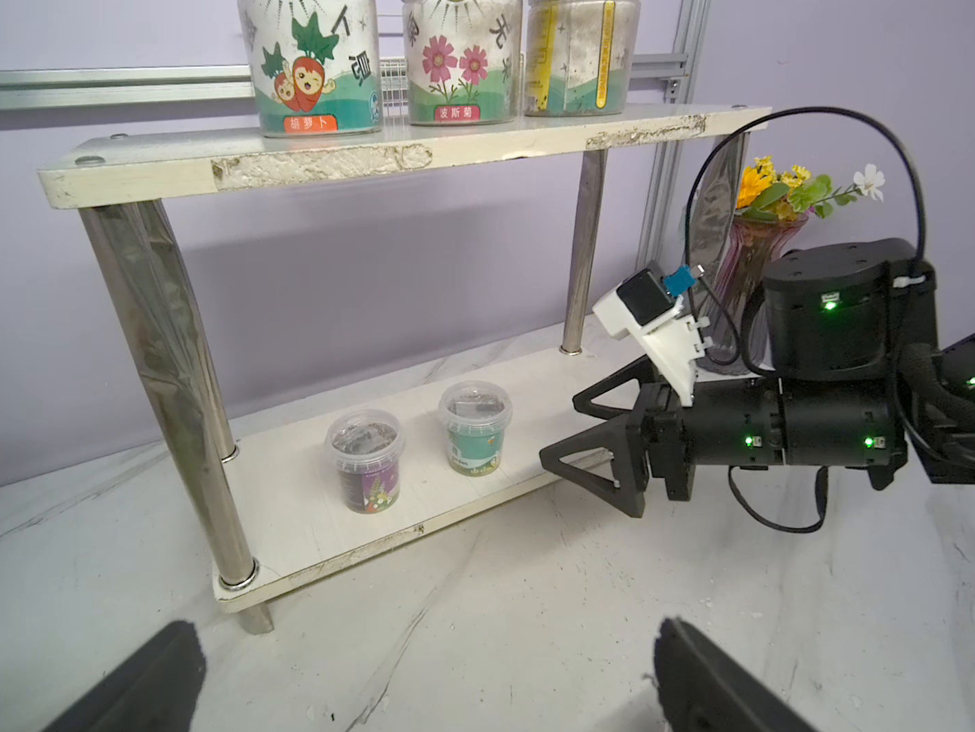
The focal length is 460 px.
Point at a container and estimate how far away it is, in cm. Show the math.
Location: (309, 22)
Endpoints: (248, 58), (377, 49)
Size in pixels = sqrt((377 - 248)**2 + (58 - 49)**2) = 129 px
True size ~ 7.6 cm
Distance = focal length * true size / size in pixels = 460 * 7.6 / 129 = 27.1 cm
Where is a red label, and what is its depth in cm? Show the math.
Location: (300, 122)
Endpoints: (284, 125), (337, 123)
Size in pixels = sqrt((337 - 284)**2 + (125 - 123)**2) = 53 px
True size ~ 3.2 cm
Distance = focal length * true size / size in pixels = 460 * 3.2 / 53 = 27.8 cm
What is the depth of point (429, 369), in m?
0.758
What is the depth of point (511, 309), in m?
0.854
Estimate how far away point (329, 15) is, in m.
0.258
